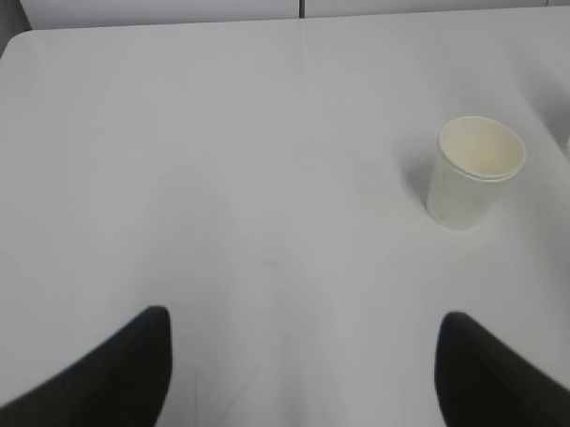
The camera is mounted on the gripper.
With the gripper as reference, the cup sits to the right.
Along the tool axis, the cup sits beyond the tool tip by 287 millimeters.
